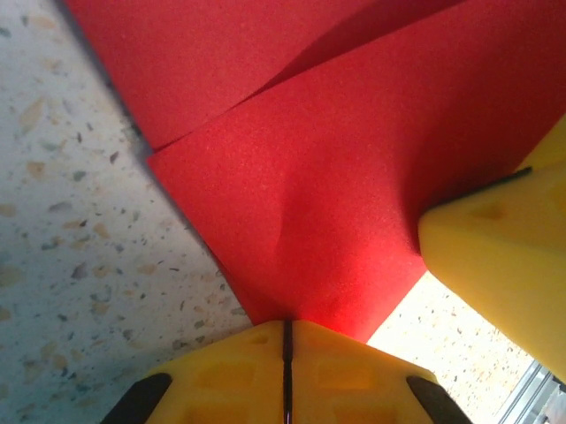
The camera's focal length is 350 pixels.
what depth is the surface at (373, 124) at
Measure in cm. Roughly is fine. Number only.
7
Which is at a greater distance from the camera, the surface at (100, 397) or the surface at (418, 360)?
surface at (418, 360)
At what distance from the camera does the surface at (85, 343) appear? Measure in cm. Roughly is fine. Number only.
7
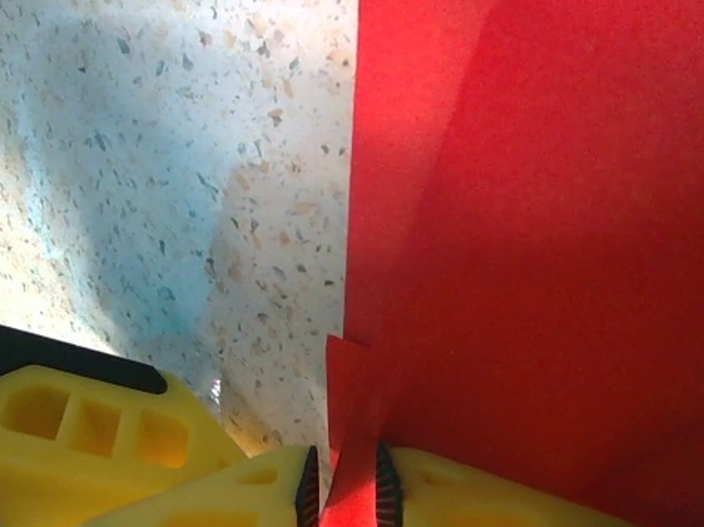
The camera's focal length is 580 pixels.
what depth is the surface at (599, 524) at
Measure in cm. Roughly is fine. Number only.
6
Which is at a greater distance from the camera, the surface at (474, 404) or the surface at (265, 443)?
surface at (265, 443)
At what distance from the camera does the surface at (340, 509) appear? Measure in cm. Roughly is fine. Number only.
10
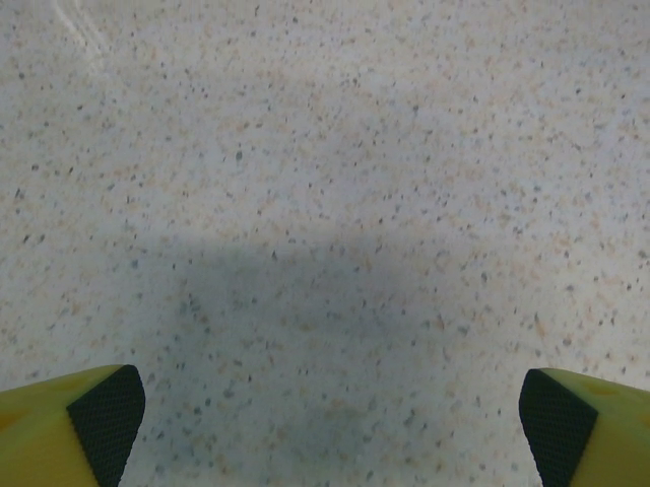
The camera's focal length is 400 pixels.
what depth is the surface at (317, 57) at
Measure in cm. Roughly is fine. Number only.
23
Which is at a greater distance from the camera, the surface at (356, 242) or the surface at (362, 62)?
surface at (362, 62)
At what distance from the camera does the surface at (72, 441) appear? Measure in cm. Roughly is fine. Number only.
7
